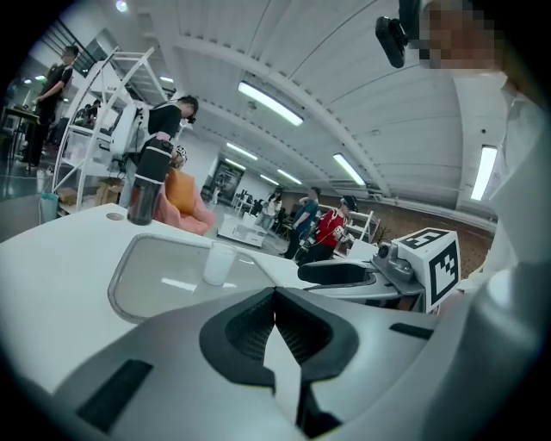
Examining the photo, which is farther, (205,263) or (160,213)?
(160,213)

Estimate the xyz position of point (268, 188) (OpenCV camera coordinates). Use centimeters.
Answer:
(-29.3, -137.7, 536.1)

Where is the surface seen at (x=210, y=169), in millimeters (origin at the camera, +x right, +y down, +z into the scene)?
(-2647, -2124, 4825)

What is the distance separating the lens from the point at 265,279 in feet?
1.186

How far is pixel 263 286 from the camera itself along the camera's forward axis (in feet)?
1.058

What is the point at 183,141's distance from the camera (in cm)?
420.3

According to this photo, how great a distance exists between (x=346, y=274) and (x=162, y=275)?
0.324 meters

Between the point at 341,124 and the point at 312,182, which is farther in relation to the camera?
the point at 312,182

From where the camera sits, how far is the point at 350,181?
3.834 meters

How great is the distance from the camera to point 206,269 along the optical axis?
0.813ft

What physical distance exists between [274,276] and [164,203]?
1.329m

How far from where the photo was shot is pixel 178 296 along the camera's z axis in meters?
0.172

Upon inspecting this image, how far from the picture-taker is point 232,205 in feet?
17.242

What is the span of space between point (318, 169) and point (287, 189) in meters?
1.660

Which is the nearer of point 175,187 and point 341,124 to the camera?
point 175,187

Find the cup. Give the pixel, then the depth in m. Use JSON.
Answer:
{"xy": [219, 263], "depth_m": 0.244}

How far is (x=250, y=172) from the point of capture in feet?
16.772

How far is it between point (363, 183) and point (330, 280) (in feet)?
11.750
